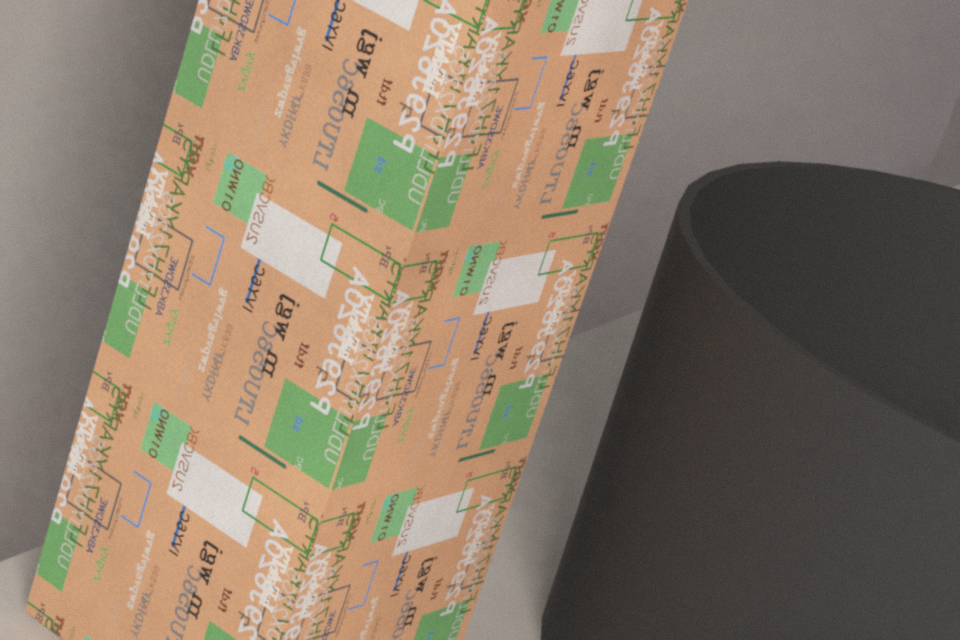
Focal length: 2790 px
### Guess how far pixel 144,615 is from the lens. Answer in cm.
60.7 cm.

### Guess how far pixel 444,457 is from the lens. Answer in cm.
60.3 cm.

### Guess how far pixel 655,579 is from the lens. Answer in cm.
63.5 cm.

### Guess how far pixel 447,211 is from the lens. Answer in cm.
55.7 cm.

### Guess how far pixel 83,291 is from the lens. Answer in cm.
78.3 cm.

